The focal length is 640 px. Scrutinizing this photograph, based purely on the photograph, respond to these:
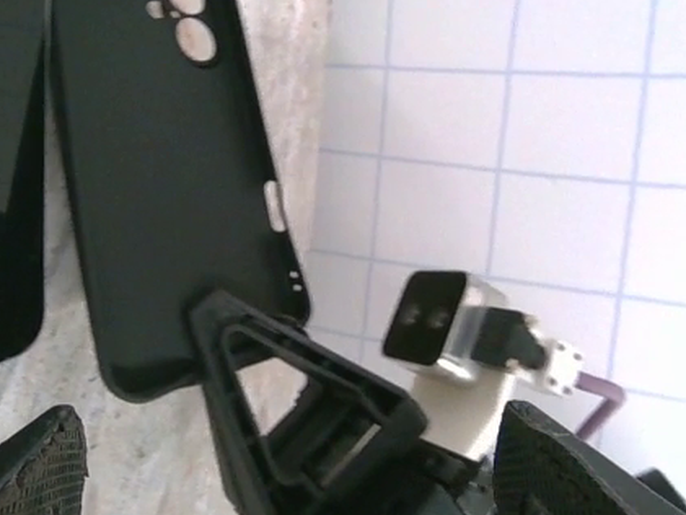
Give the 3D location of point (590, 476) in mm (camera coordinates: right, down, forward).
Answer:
(27, 24, 73)

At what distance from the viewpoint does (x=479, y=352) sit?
24.8 centimetres

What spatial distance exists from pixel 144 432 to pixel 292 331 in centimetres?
10.1

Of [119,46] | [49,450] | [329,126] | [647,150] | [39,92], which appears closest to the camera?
[49,450]

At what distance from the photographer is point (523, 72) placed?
17.66 inches

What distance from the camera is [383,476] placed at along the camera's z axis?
0.674ft

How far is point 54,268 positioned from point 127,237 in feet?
0.10

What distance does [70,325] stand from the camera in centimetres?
21.6

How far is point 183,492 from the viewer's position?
313mm

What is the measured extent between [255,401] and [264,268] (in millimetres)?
175

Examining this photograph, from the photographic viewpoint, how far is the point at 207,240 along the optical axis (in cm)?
21.6

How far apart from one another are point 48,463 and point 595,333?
440 millimetres

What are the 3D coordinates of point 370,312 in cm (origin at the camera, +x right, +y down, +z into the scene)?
(2.1, 4.3, 51.2)

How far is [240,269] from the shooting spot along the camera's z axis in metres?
0.22

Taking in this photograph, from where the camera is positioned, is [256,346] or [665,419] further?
[665,419]

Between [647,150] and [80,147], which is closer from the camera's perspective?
[80,147]

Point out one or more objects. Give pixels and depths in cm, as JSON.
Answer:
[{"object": "phone case", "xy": [170, 152], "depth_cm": 21.2}]

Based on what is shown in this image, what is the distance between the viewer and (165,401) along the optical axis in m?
0.28
